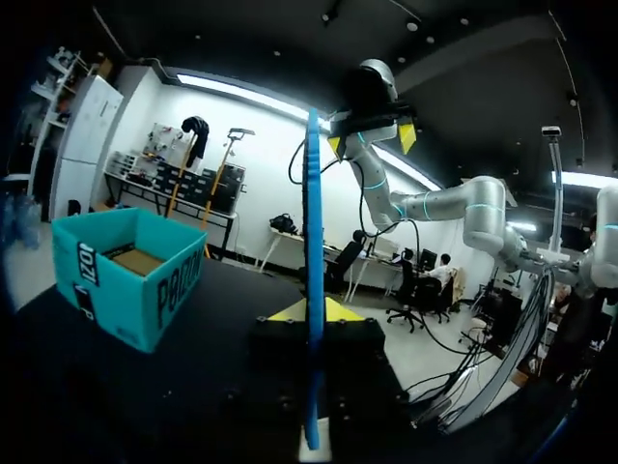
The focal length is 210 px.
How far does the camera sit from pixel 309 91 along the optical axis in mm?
2751

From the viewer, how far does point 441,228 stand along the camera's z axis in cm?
402.0

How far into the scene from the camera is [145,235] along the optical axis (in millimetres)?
512

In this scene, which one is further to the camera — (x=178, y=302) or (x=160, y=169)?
(x=160, y=169)

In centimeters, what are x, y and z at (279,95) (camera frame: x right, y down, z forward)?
(-48.5, -190.7, 246.4)

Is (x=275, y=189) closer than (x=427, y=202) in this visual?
No

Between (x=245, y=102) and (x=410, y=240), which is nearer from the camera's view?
(x=245, y=102)

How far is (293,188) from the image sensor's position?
310.7 centimetres

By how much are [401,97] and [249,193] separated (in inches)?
115.72

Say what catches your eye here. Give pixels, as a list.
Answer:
- insole [314, 243]
- shoebox [126, 280]

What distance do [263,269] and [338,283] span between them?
4.179 feet

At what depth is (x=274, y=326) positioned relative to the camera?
0.08m

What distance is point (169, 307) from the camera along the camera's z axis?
31.0 centimetres

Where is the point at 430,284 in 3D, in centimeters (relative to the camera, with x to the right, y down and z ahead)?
(161.6, 78.8, 240.7)

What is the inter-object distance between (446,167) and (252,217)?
4046 mm

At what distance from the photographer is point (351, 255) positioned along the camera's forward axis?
2.29 meters

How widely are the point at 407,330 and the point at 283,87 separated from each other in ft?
13.58

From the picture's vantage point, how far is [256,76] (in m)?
2.48
